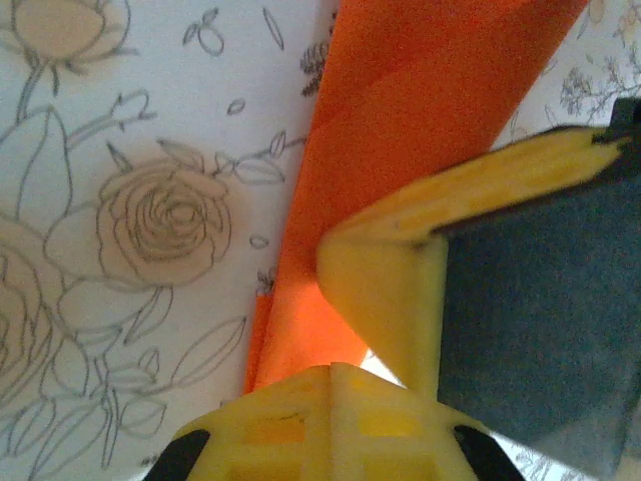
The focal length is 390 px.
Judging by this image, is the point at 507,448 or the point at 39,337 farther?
the point at 507,448

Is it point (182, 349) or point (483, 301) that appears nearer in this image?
point (483, 301)

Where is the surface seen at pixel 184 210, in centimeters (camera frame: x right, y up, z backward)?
(-2.9, 0.6, -8.1)

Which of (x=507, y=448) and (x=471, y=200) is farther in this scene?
(x=507, y=448)

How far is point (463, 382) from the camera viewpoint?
0.231ft

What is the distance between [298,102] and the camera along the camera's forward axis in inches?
3.57

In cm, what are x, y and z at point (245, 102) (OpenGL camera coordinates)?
(-1.7, 3.0, -8.4)

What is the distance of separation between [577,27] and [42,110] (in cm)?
17.4

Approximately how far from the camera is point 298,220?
95 mm

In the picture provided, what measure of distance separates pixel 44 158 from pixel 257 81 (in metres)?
0.044

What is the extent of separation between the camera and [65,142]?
0.224ft

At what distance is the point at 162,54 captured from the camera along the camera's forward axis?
0.074 m

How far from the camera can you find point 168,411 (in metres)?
0.086

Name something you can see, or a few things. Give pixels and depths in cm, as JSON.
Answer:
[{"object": "paper", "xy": [401, 101], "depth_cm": 10.4}]

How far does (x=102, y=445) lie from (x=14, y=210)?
5.0 centimetres

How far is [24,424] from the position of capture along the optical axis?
0.236ft

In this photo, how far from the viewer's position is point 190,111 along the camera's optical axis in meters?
0.078
